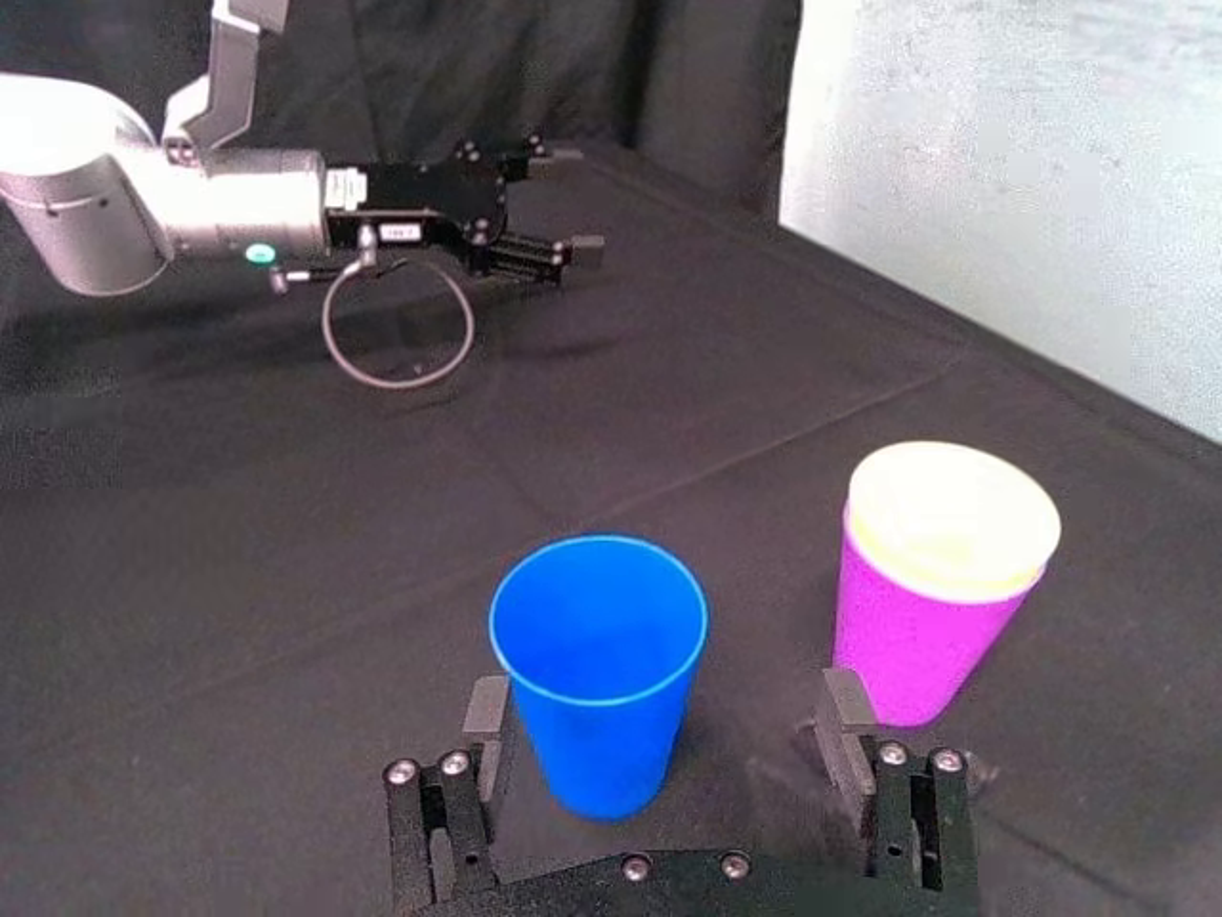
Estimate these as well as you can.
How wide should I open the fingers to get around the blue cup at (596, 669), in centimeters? 6 cm.
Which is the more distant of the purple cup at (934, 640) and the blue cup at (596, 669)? The blue cup.
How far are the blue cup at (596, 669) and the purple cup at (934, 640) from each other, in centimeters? 12 cm.
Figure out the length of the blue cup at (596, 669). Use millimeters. 91 mm.
